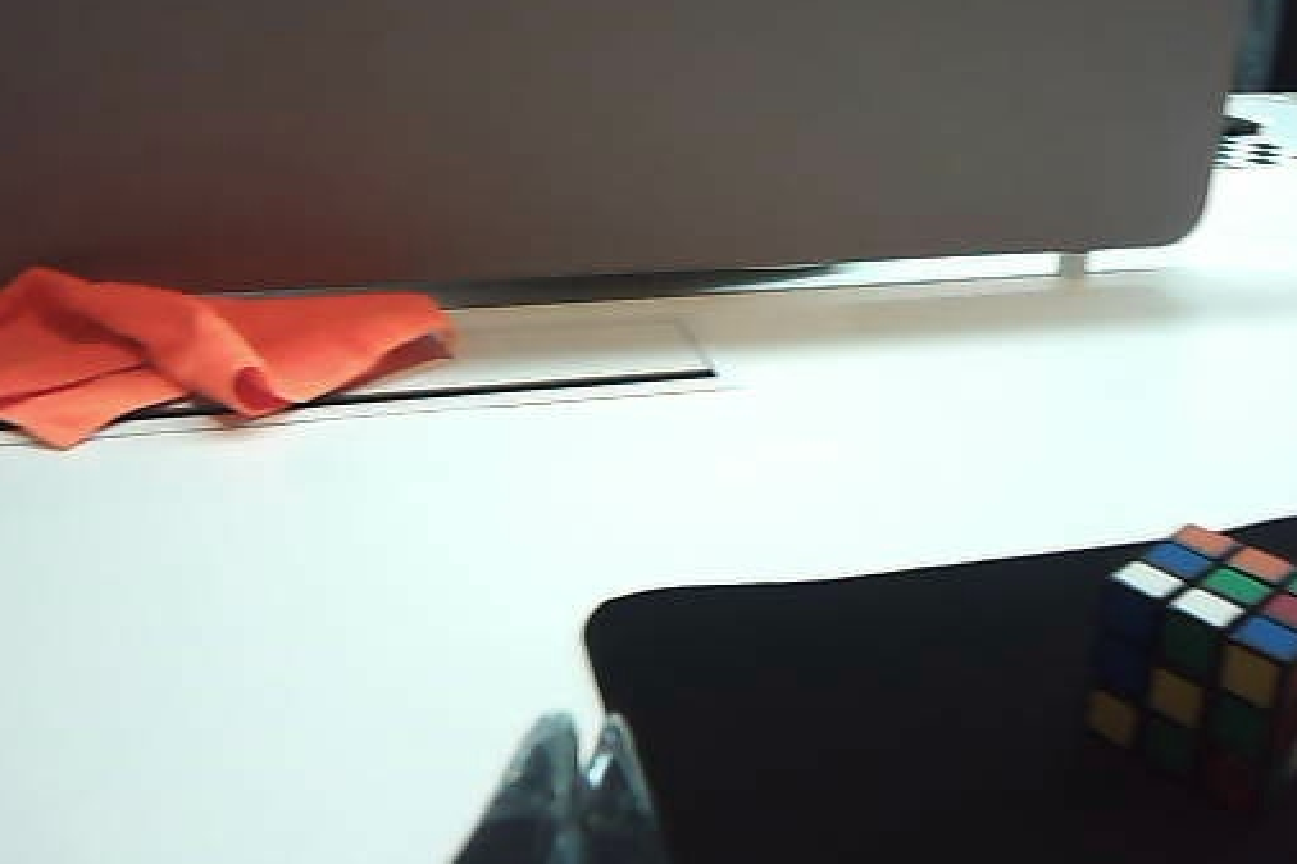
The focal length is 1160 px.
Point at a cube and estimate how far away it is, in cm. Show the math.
Position in the image: (1223, 642)
Edge pixels: (1172, 771), (1260, 550)
Apparent size = sqrt((1260 - 1172)^2 + (771 - 550)^2) = 238 px
Real size: about 7.7 cm
Distance = focal length * real size / apparent size = 1160 * 7.7 / 238 = 37.5 cm
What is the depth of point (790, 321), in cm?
74.7
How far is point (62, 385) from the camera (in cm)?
60.0
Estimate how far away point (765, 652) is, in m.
0.42
